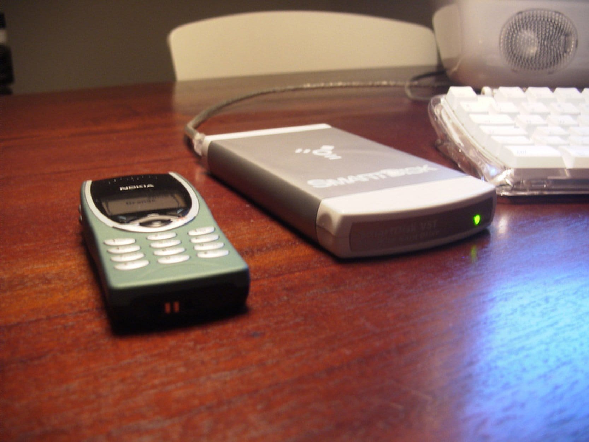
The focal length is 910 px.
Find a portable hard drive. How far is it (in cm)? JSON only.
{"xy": [352, 188], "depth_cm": 34.1}
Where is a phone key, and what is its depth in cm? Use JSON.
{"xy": [132, 265], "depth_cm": 28.9}
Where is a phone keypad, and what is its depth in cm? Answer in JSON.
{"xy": [165, 248], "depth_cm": 30.3}
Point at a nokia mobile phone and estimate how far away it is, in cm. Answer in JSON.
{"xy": [160, 250], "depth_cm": 30.1}
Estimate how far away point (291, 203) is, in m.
0.348
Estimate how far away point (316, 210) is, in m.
0.332
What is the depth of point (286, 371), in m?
0.268
